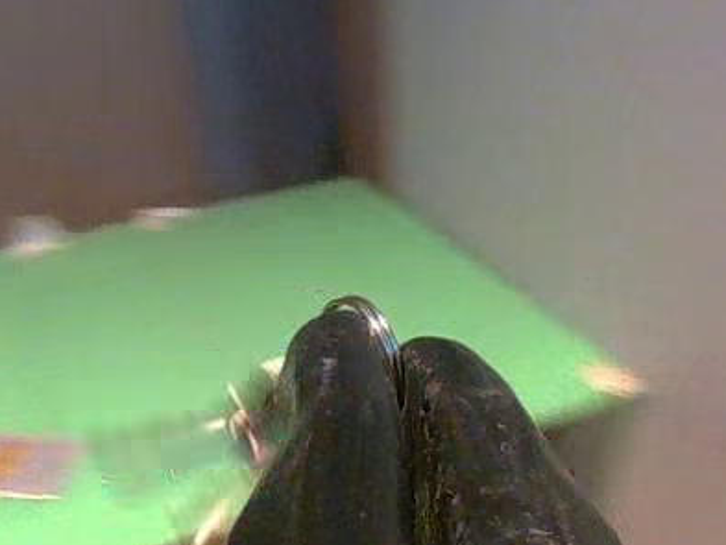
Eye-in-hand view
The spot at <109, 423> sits 0.491 m from the camera.
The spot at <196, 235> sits 0.805 m from the camera.
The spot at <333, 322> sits 0.087 m from the camera.
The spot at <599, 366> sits 0.534 m from the camera.
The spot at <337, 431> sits 0.068 m from the camera.
